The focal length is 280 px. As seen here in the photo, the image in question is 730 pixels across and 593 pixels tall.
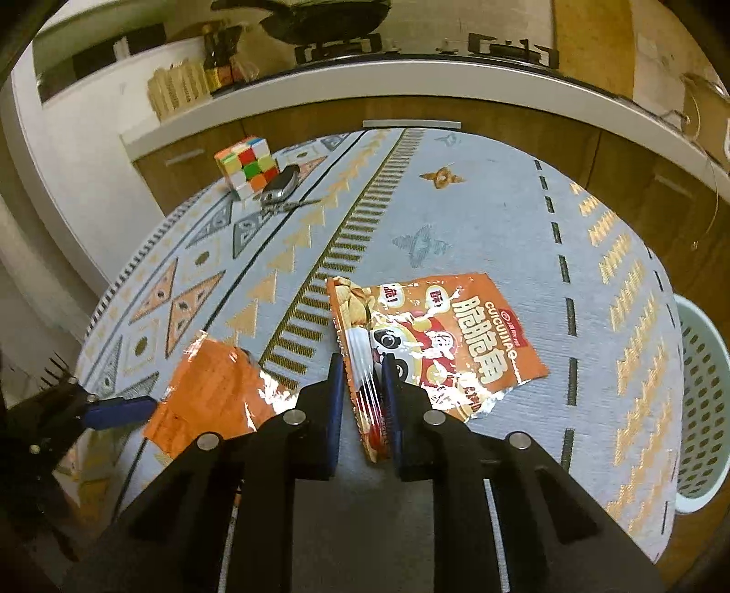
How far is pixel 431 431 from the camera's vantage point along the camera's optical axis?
0.073m

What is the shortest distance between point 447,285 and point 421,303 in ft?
0.064

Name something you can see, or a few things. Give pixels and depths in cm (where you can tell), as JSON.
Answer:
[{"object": "wooden kitchen counter", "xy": [410, 87], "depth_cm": 29.7}, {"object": "panda snack bag", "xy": [447, 337], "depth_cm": 13.3}, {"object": "pale green perforated basket", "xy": [703, 401]}]

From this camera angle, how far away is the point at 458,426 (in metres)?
0.074

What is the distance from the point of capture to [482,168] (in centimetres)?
25.0

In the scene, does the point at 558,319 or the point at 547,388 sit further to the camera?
the point at 558,319

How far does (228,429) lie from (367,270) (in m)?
0.129

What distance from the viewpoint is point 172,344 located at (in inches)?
6.91

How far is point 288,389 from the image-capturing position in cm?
14.1

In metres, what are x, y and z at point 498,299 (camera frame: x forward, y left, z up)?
(0.146, -0.076, -0.002)

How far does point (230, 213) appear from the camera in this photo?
279 mm

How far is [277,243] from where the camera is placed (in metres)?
0.224

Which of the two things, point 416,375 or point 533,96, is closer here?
point 416,375

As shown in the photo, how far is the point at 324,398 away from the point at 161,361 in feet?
0.528

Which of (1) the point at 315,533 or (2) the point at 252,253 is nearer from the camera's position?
(1) the point at 315,533

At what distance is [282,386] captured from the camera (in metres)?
0.142

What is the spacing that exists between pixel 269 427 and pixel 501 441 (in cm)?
6.9

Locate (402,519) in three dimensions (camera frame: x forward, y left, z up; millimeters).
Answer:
(92, -17, -95)
